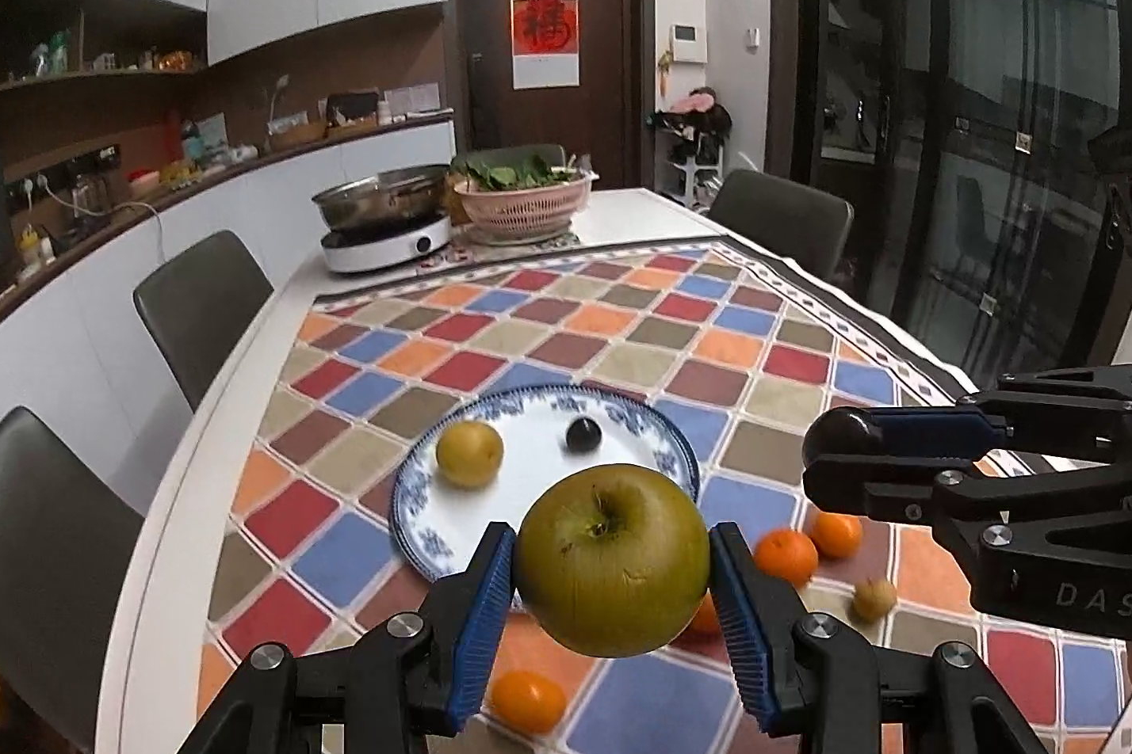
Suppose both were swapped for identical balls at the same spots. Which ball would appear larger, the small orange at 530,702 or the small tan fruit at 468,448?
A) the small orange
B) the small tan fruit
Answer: A)
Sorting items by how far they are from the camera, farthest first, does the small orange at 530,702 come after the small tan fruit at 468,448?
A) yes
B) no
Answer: A)
